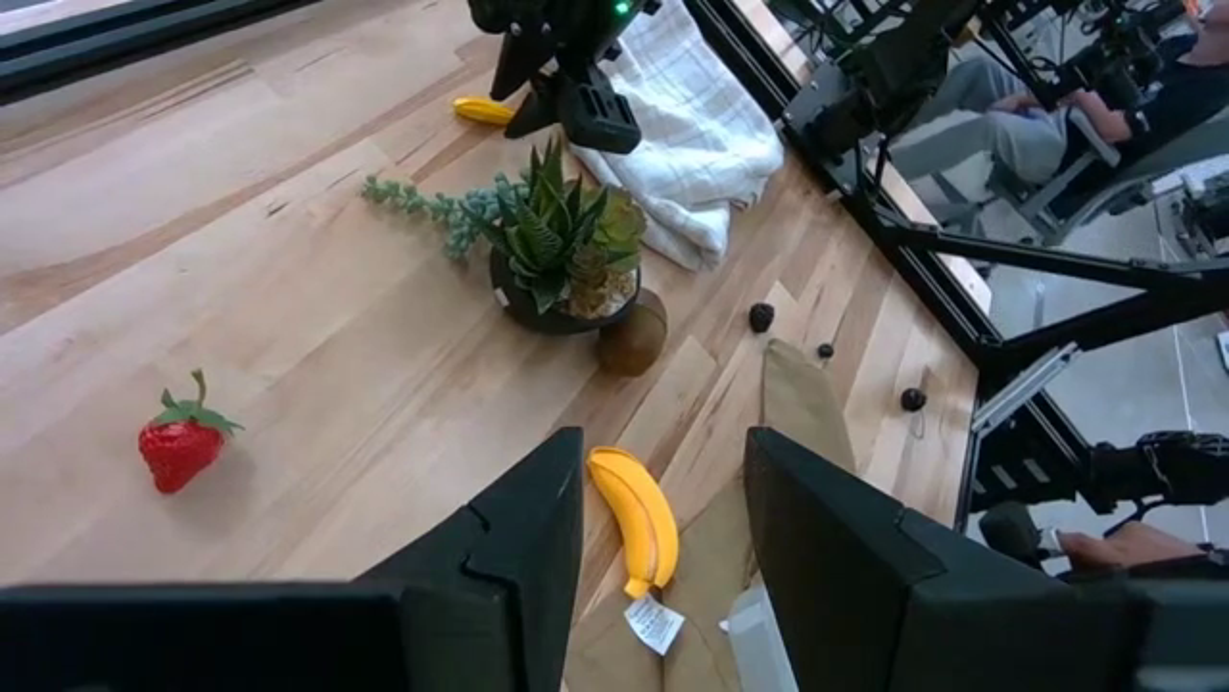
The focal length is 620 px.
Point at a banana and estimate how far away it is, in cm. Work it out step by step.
Location: (625, 483)
Edge pixels: (619, 451), (659, 587)
Apparent size = √((659 - 619)² + (587 - 451)²) = 142 px
Physical size ≈ 9.0 cm
Distance = focal length × physical size / apparent size = 620 × 9.0 / 142 = 39.3 cm
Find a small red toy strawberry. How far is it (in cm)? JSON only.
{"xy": [181, 439], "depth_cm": 27.8}
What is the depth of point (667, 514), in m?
0.411
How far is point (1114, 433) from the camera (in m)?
3.043
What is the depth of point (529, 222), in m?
0.344
